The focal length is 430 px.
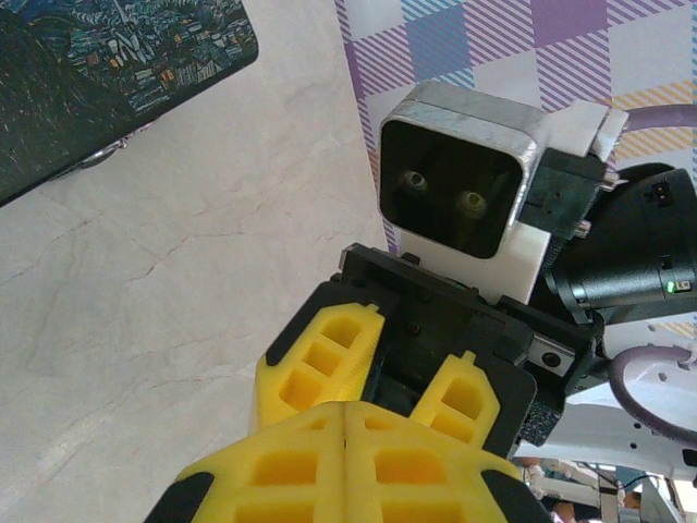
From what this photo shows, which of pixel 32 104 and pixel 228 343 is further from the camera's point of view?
pixel 228 343

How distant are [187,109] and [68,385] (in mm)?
219

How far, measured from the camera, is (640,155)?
0.58 m

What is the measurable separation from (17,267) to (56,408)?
8.0 centimetres

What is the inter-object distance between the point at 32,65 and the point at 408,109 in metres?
0.14

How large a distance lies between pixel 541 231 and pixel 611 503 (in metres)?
0.94

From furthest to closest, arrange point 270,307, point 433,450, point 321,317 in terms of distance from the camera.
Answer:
point 270,307 > point 321,317 > point 433,450

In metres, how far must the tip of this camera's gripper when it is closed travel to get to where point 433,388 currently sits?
0.04

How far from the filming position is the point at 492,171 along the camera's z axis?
11.3cm

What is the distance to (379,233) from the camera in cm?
68.9

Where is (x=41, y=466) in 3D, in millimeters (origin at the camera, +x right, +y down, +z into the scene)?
(-161, 109, 226)

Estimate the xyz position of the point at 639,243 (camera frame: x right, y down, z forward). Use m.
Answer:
(0.121, -0.008, 0.171)

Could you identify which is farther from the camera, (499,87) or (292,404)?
(499,87)

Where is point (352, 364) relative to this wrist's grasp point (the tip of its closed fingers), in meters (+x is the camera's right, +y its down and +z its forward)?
(0.002, -0.005, 0.034)

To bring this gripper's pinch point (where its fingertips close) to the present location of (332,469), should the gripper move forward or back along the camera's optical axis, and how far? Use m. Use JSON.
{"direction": "back", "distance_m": 0.029}

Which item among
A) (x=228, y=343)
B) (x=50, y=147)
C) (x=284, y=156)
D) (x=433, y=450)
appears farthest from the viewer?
(x=284, y=156)

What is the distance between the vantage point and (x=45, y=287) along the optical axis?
0.24m

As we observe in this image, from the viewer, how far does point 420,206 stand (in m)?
0.14

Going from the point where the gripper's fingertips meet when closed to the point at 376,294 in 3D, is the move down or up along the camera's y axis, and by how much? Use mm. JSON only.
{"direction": "up", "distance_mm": 24}

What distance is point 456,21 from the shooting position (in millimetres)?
627

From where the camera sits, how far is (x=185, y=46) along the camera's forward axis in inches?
9.00

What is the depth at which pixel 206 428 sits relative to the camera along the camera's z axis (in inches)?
13.04

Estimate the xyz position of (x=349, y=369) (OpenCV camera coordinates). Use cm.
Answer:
(0.2, 3.1, 12.5)

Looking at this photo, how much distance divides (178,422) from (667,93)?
2.273 ft

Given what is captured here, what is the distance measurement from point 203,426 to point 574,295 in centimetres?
27.6

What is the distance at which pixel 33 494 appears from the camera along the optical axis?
222 mm
